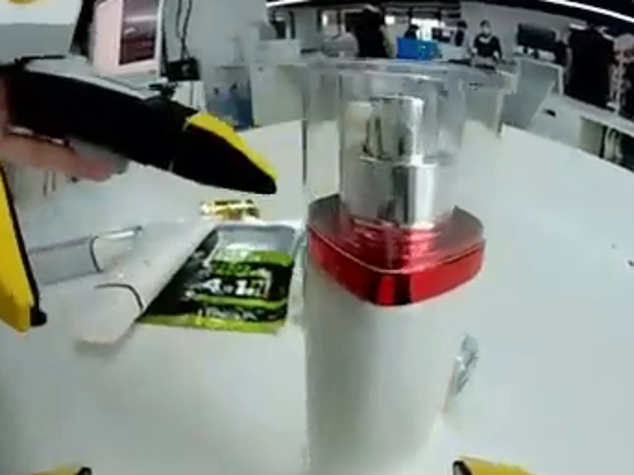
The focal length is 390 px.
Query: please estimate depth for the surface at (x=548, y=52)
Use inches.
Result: 175.8
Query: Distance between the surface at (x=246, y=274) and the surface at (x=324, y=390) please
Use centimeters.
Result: 20.8
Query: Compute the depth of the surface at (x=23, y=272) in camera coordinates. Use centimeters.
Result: 8.0
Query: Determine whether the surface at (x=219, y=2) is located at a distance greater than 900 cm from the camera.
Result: nope
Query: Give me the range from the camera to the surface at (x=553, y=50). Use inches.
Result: 173.1
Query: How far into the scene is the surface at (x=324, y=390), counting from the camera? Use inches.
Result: 4.1
